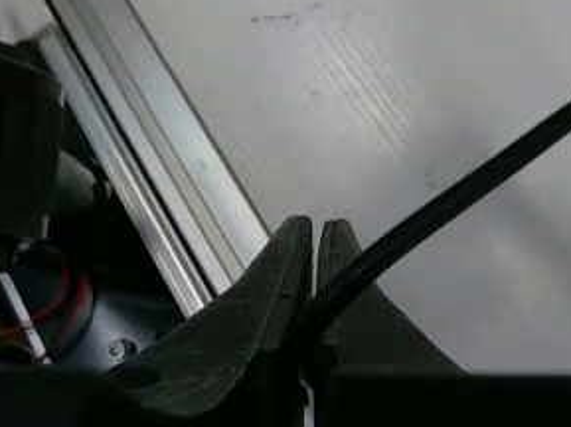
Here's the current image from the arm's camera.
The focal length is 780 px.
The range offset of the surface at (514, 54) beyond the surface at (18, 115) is 3.8 inches.
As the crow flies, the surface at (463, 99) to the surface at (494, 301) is 4.1 inches.
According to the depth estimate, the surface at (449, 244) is 15.1 inches from the camera.
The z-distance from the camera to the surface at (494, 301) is 14.8 inches.
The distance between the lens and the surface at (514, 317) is 14.6 inches.
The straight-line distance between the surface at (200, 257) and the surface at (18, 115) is 5.4 inches.
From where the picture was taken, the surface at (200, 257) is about 16.2 inches away.
